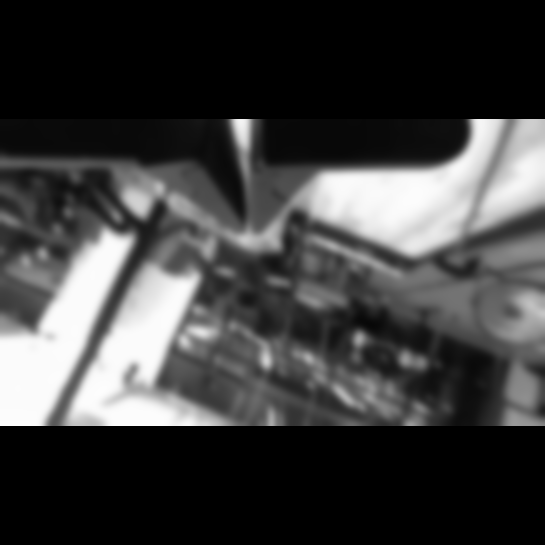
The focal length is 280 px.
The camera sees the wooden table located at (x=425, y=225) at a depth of 2 ft.
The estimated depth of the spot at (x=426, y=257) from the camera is 2 ft.
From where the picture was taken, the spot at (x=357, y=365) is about 15 ft away.
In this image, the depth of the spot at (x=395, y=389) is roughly 15 ft.
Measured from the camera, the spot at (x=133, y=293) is 16 ft away.
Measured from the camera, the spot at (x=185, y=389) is 15 ft away.
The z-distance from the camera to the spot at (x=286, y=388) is 15 ft.
